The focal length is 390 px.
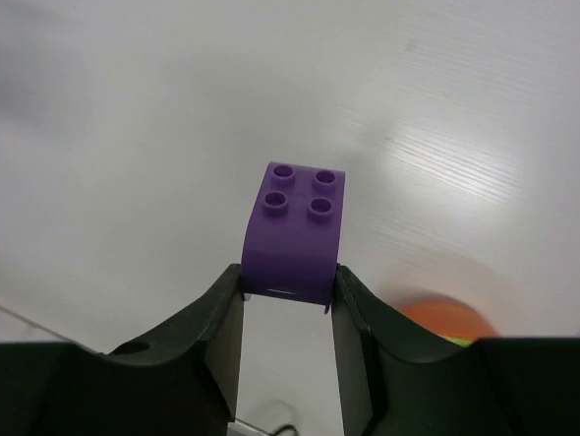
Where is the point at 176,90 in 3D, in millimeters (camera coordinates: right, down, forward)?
(-127, -143, 432)

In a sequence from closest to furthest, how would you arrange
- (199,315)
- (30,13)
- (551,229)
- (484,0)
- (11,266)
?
1. (199,315)
2. (484,0)
3. (551,229)
4. (30,13)
5. (11,266)

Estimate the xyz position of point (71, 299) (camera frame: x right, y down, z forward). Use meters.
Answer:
(-0.291, 0.109, 0.515)

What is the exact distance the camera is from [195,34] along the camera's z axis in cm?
41.6

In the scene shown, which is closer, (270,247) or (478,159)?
(270,247)

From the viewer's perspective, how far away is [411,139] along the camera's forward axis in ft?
1.281

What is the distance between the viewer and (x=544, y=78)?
356mm

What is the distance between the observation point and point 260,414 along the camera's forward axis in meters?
0.489

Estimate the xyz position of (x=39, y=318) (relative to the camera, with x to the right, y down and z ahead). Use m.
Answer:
(-0.344, 0.138, 0.532)

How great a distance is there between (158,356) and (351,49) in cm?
38.5

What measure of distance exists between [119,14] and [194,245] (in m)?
0.273

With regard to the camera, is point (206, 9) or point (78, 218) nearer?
point (206, 9)

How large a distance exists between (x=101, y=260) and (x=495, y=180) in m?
0.469

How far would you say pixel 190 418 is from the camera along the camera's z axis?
6.5 cm

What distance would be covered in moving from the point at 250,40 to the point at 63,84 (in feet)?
0.773

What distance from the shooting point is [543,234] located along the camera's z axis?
381 mm

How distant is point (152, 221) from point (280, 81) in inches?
8.82

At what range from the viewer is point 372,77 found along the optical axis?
0.387 m

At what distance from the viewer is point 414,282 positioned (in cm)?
41.8

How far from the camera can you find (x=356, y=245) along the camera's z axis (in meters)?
0.423

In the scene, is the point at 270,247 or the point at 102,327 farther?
the point at 102,327

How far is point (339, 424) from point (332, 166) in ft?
1.022

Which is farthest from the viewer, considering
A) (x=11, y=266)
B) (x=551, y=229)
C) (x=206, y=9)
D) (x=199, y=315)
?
(x=11, y=266)
